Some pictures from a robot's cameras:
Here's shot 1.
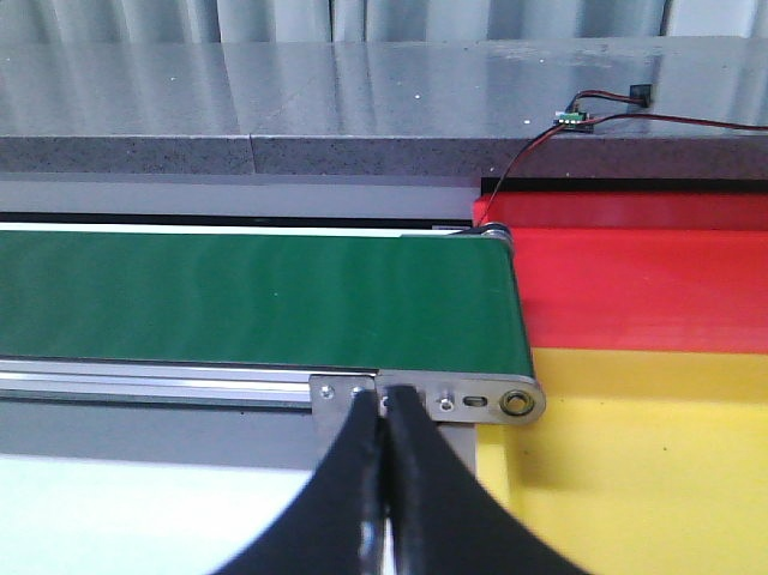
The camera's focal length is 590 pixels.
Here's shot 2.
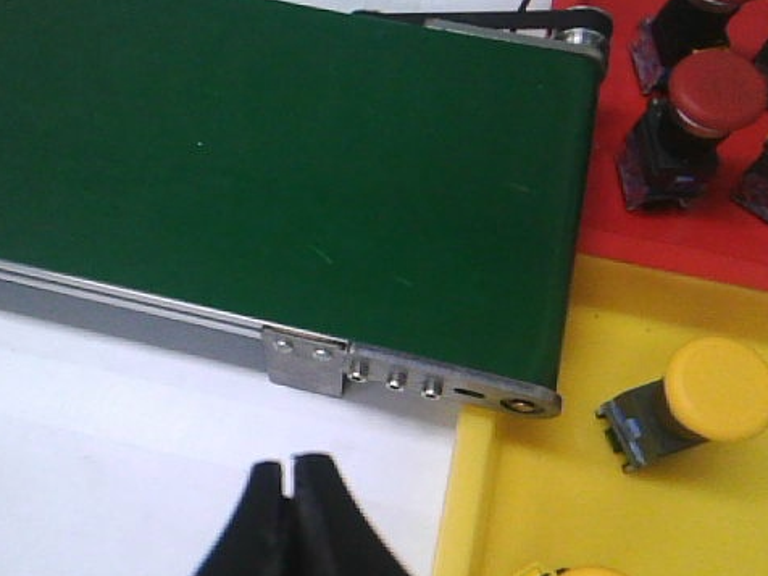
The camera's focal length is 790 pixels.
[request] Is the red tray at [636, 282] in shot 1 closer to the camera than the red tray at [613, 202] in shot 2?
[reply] No
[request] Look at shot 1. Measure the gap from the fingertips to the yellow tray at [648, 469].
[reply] 25.4cm
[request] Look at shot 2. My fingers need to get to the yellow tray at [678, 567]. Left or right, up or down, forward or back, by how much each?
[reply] 15.7cm to the right, 14.5cm down, 17.3cm forward
